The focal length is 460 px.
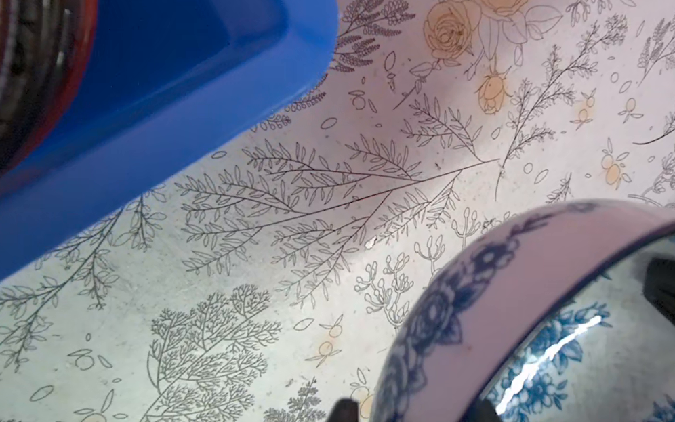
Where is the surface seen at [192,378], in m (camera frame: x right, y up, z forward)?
(-0.060, -0.067, 0.221)

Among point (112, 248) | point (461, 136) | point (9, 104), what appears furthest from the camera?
point (461, 136)

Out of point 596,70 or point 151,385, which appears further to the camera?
point 596,70

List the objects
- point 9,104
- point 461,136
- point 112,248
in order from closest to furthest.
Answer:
point 9,104 → point 112,248 → point 461,136

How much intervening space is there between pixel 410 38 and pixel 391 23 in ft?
0.038

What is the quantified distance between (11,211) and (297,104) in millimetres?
122

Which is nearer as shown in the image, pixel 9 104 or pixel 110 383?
pixel 9 104

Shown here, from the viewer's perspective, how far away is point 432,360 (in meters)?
0.088

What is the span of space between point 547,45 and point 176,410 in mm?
245

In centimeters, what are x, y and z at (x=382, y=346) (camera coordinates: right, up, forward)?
(2.6, -6.5, 24.6)

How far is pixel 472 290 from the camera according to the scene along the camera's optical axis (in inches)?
3.55

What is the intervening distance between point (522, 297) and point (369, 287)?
0.514 ft

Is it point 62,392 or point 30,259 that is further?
point 62,392

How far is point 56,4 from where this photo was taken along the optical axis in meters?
0.095

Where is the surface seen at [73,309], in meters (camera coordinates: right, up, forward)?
(-0.098, -0.033, 0.201)

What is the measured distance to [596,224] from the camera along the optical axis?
8.7 cm

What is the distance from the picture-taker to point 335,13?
0.101 meters

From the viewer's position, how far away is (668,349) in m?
0.136

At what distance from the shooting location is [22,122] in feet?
0.322

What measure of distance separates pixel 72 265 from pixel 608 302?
0.641 feet

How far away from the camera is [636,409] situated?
0.144m

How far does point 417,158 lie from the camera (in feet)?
0.735
